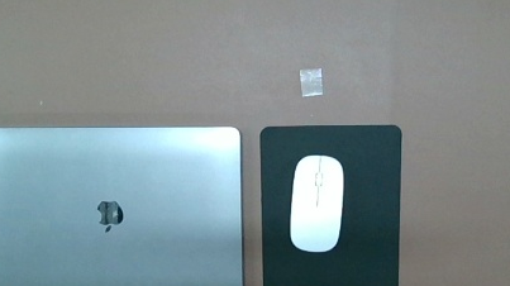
narrower than 9 centimeters, the white mouse? Reply YES or NO.
YES

Measure the straight-line distance from the white mouse at (318,194) to the silver laptop at (106,214). Measure in cm.
about 25.0 centimeters

Quick question, how long is the white mouse in cm?
about 11.3 centimeters

How far back from the lens is the silver laptop in cm?
about 57.6 centimeters

